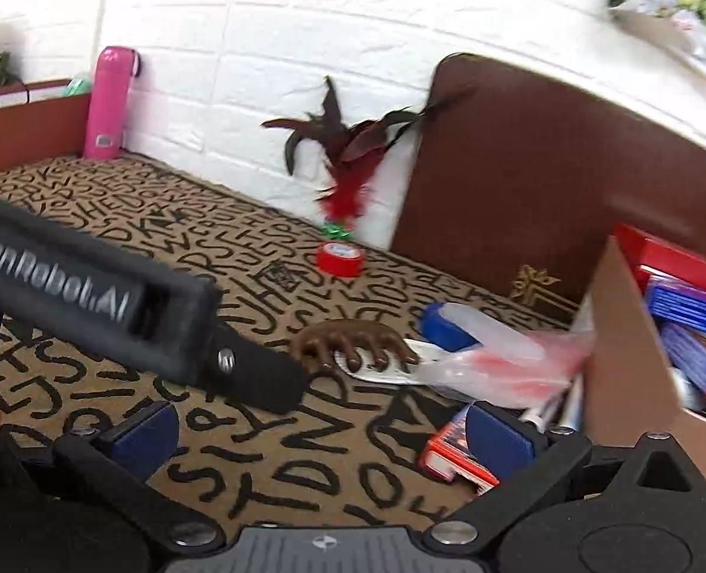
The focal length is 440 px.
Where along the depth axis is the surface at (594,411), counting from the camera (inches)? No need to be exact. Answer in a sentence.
The surface at (594,411) lies at roughly 10 inches from the camera.
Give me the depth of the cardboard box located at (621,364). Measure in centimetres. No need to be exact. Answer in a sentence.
The cardboard box located at (621,364) is at a depth of 23 centimetres.
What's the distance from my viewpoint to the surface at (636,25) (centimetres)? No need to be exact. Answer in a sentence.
The distance between the lens and the surface at (636,25) is 34 centimetres.
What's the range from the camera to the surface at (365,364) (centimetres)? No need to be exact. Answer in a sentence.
The camera is separated from the surface at (365,364) by 32 centimetres.
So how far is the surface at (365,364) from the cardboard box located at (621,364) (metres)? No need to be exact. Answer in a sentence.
The straight-line distance between the surface at (365,364) and the cardboard box located at (621,364) is 0.18 metres.
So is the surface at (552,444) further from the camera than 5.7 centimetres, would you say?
yes
